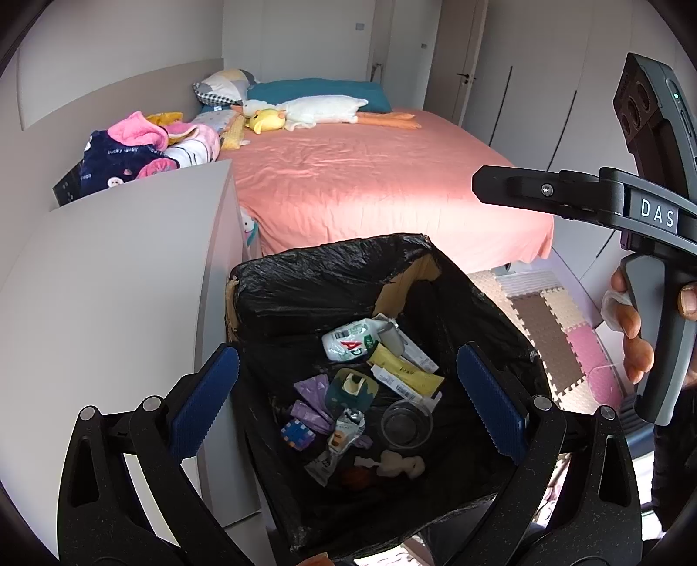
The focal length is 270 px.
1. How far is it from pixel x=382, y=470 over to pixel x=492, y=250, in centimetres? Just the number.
113.9
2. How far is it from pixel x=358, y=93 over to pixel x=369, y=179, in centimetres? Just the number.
106.0
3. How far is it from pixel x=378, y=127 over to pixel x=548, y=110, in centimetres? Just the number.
139.8
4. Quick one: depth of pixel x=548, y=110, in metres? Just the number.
1.324
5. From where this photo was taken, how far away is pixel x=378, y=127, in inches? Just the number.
56.4
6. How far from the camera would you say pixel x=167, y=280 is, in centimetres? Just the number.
21.8
